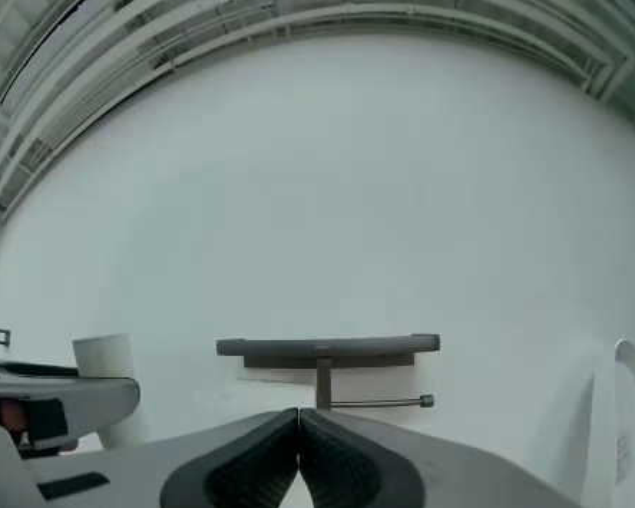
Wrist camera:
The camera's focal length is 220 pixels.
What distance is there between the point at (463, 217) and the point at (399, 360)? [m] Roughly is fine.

Close to 0.32 meters.

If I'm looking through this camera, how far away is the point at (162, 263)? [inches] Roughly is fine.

Its depth is about 17 inches.

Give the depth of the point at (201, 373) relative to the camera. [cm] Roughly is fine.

Estimated at 33 centimeters.

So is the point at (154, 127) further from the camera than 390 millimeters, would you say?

yes

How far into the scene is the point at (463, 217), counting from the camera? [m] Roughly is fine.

Depth: 0.42 meters.

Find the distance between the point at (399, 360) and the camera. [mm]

That's 305 millimeters.

